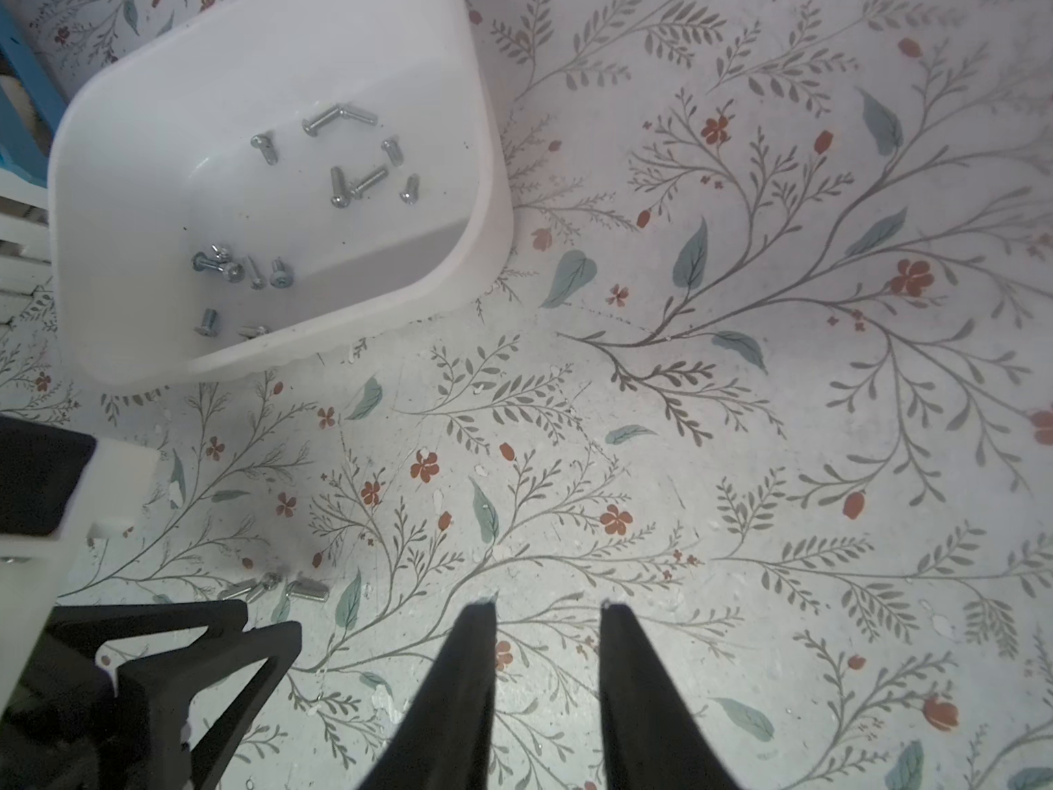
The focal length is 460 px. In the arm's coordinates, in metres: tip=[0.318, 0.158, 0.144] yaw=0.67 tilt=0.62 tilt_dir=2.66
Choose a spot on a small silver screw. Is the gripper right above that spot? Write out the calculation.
Small silver screw: at (374, 178)
Spot straight below the gripper: (623, 511)
Gap right in the picture ≈ -0.139 m
Gap up in the picture ≈ 0.169 m
Picture right, in the arm's axes = (cos(yaw), sin(yaw)) = (cos(0.67), sin(0.67)) = (0.784, 0.621)
Picture up, in the arm's axes = (-sin(yaw), cos(yaw)) = (-0.621, 0.784)
Move = gap right × picture right + gap up × picture up = -0.139 × (0.784, 0.621) + 0.169 × (-0.621, 0.784) = (-0.214, 0.046) m
Target = tip + move = (0.318, 0.158) + (-0.214, 0.046) = (0.104, 0.204) m
Distance to move = √((-0.214)² + 0.046²) = 0.219 m
Lined up (within 0.02 m)? 0.219 ≥ 0.02, so no
